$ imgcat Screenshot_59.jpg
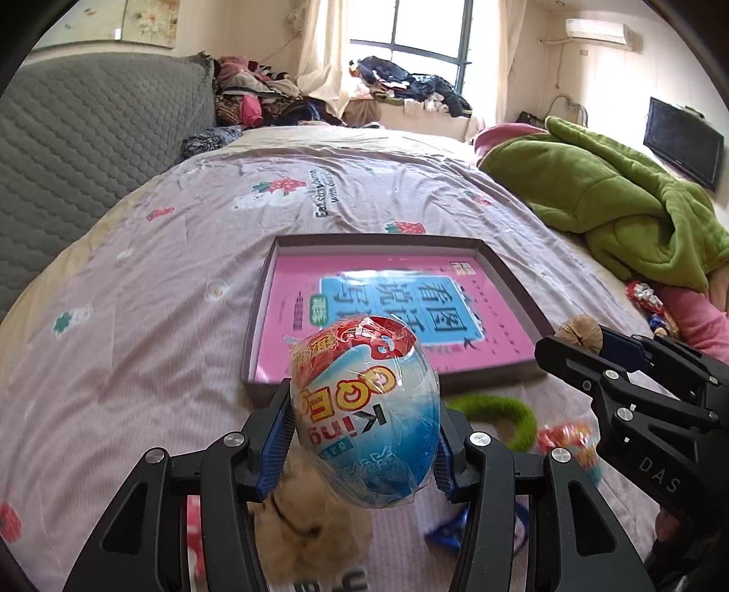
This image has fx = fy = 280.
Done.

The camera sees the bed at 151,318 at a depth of 10in.
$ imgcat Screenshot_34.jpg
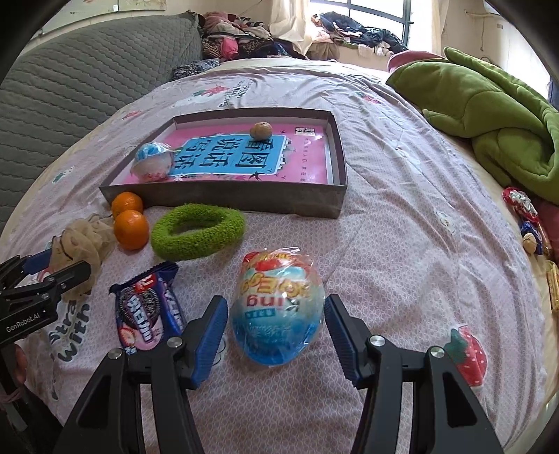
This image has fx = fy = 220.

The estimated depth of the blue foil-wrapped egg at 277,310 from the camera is 4in.
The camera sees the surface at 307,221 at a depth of 8in.
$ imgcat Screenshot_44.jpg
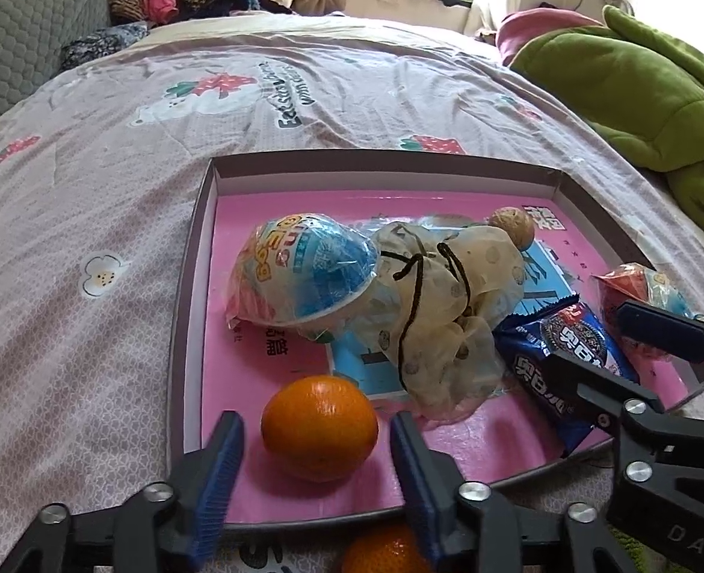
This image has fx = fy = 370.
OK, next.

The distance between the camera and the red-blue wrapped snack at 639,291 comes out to 6in.
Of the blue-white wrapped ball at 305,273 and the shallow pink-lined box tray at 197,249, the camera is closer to the blue-white wrapped ball.
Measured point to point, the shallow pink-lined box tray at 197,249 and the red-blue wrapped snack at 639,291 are 9in apart.
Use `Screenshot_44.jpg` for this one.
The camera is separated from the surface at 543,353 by 6in.
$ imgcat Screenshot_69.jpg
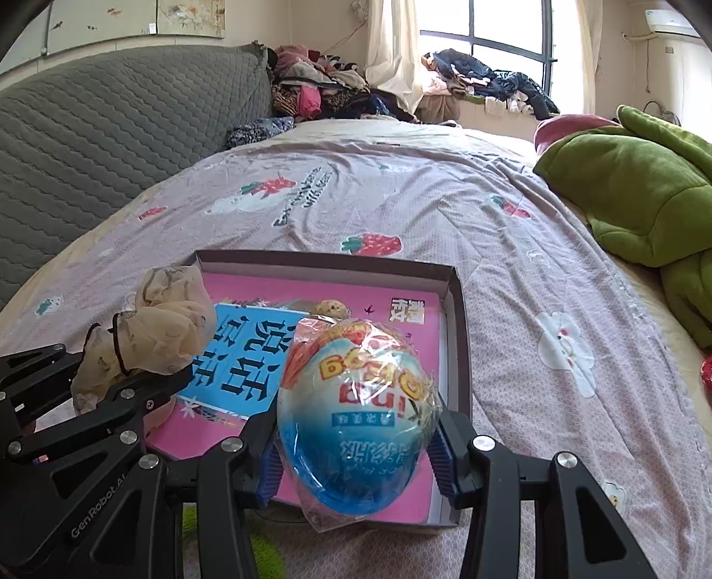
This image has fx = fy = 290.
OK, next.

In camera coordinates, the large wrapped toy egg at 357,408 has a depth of 3in.
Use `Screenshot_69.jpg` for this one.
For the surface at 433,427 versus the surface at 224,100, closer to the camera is the surface at 433,427.
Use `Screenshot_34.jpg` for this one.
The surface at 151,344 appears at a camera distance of 4in.
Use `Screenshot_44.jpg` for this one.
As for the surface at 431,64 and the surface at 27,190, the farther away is the surface at 431,64.
